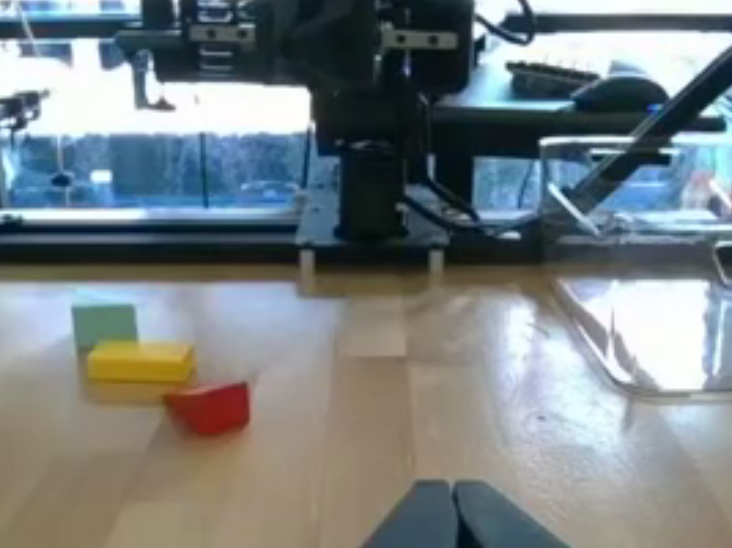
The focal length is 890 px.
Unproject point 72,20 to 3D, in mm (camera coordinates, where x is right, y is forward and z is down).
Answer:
(-1052, 3260, -900)

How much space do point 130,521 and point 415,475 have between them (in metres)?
0.144

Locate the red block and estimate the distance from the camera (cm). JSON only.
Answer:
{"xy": [206, 406], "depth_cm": 48.8}

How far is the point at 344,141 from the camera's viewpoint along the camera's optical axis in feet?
2.421

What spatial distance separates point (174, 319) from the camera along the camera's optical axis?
657 mm

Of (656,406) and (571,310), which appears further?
(571,310)

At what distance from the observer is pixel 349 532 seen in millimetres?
403

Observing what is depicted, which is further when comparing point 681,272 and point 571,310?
point 681,272

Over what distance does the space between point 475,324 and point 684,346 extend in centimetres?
14.6

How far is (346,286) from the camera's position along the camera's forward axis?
2.407ft

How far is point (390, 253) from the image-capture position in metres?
0.761

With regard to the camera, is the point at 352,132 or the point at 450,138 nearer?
the point at 352,132

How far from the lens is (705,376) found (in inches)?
22.19

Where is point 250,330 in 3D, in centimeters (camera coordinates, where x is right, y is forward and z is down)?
(-8.3, 64.1, 4.2)

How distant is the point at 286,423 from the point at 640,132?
0.424 m

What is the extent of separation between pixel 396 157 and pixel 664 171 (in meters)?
0.242

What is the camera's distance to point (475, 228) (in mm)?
798

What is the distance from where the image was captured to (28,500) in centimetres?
42.5
